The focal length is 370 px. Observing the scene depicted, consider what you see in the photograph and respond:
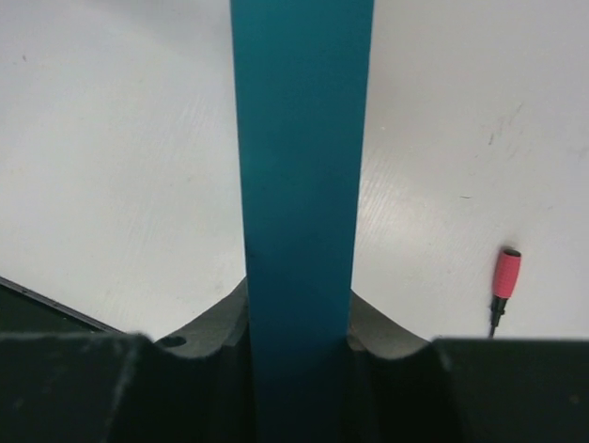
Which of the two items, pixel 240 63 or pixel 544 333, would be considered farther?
pixel 544 333

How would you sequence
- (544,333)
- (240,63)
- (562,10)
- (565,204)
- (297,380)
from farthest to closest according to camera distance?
1. (544,333)
2. (565,204)
3. (562,10)
4. (297,380)
5. (240,63)

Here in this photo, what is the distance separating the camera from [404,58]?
15.38 inches

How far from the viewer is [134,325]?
1.553 ft

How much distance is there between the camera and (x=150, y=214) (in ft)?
1.442

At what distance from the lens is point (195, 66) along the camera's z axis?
1.330 ft

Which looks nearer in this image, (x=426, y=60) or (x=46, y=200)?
(x=426, y=60)

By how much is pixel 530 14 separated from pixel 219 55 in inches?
13.09

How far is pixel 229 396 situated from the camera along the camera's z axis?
0.060 m

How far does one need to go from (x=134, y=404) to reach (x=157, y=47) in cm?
44.8

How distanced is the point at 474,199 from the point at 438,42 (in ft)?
0.580

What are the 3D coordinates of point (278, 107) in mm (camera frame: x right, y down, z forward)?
(-3, -20, 65)

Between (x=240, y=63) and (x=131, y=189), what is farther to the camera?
(x=131, y=189)

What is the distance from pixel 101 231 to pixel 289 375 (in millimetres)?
436

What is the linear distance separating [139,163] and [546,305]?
52.4cm

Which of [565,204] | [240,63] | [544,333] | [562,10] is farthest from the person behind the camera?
[544,333]

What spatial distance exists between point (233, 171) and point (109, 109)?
0.522ft

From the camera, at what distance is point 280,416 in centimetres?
8.5

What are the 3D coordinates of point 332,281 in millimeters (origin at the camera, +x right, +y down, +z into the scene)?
(8, 13, 78)

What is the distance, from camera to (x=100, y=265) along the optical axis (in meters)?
0.457

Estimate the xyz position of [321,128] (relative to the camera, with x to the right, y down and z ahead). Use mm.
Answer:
(5, -17, 66)

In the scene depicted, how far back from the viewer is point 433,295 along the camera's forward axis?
446 millimetres

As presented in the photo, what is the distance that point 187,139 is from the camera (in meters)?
0.420
